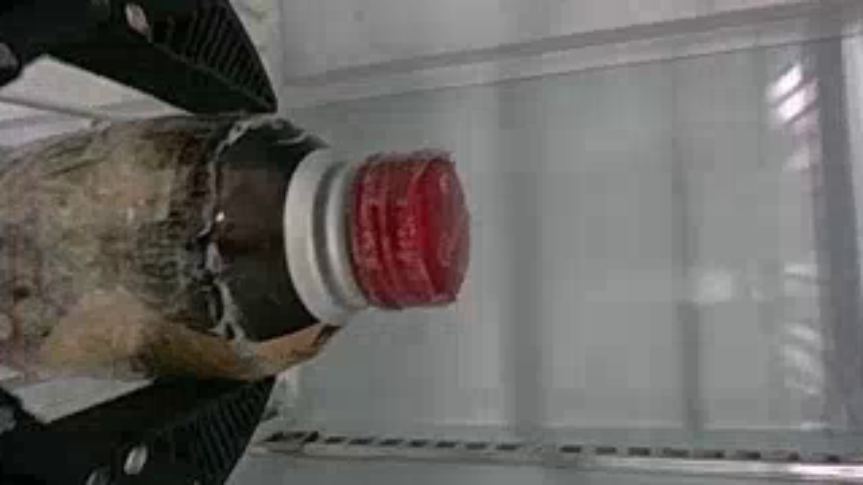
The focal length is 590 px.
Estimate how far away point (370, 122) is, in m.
0.315
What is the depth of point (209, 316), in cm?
13.6
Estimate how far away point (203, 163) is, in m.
0.139
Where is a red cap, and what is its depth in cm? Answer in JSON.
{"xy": [408, 222], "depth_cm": 12.6}
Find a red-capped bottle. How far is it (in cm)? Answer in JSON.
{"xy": [198, 241], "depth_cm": 13.4}
